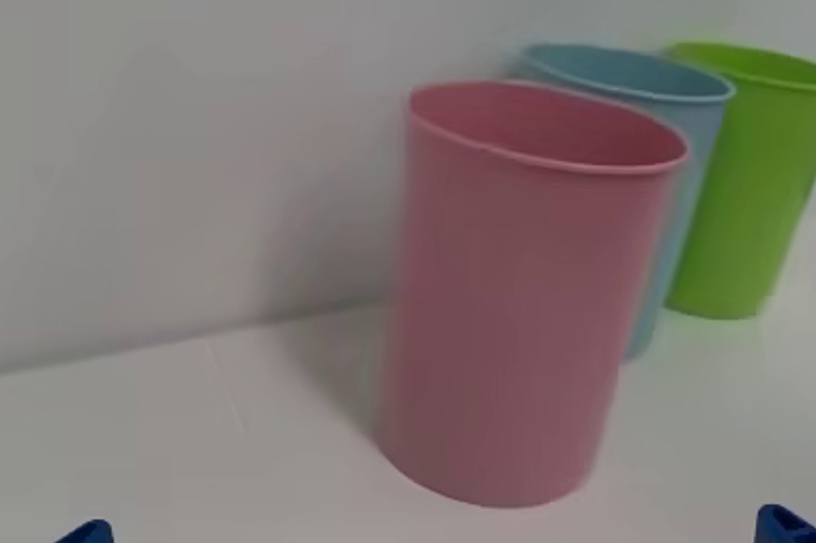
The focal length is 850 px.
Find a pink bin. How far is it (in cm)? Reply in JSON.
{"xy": [527, 250], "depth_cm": 43.0}
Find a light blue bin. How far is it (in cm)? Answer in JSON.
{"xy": [694, 104], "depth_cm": 58.4}
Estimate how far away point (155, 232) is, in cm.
59.1
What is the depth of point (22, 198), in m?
0.53
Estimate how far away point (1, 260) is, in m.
0.54
